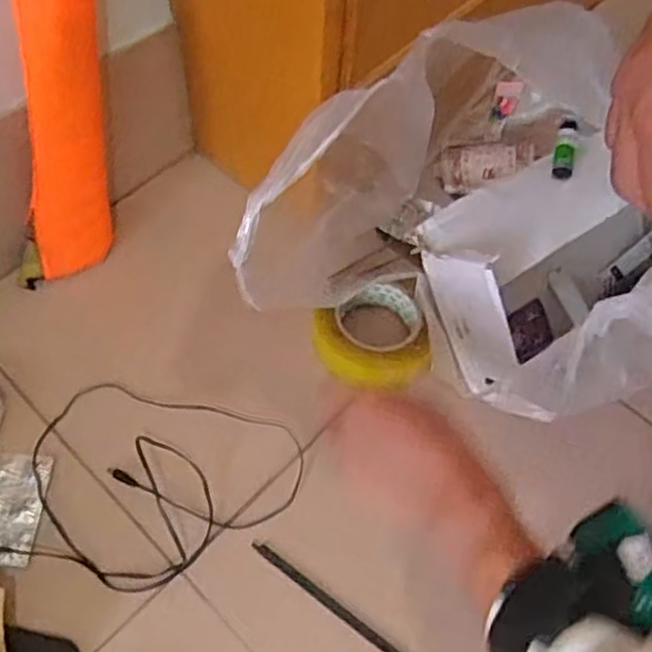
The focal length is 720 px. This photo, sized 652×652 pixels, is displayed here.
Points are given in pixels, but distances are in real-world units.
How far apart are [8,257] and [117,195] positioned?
146 millimetres

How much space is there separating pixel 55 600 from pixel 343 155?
44.8 cm

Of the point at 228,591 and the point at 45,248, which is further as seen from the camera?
the point at 45,248

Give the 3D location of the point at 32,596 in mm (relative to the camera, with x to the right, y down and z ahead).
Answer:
(-230, 210, 555)

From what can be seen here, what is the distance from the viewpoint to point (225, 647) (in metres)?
0.57

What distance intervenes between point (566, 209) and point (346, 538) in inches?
13.01

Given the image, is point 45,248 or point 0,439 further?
point 45,248

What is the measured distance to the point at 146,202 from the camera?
0.80m

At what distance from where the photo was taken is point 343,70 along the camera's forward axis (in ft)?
1.96

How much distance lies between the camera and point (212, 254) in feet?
2.45

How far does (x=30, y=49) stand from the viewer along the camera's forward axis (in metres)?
0.53

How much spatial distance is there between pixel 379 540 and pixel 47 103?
0.45 metres

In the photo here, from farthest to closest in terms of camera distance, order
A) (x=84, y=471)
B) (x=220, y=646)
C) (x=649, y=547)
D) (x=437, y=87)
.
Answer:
1. (x=437, y=87)
2. (x=84, y=471)
3. (x=220, y=646)
4. (x=649, y=547)

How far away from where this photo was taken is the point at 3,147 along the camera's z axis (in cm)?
65.9

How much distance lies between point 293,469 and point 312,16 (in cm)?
37.8

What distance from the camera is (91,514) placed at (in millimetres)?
608

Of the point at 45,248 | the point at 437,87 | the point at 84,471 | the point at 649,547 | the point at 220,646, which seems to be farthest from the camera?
the point at 437,87

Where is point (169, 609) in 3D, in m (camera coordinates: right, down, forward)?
(-0.125, 0.223, 0.573)

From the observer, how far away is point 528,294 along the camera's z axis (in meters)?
0.71

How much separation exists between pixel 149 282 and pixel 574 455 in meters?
0.46

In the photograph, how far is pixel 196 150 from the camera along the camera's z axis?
0.81 metres

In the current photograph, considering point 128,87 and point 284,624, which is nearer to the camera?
point 284,624

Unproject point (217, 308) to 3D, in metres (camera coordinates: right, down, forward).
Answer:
(-0.109, -0.018, 0.711)
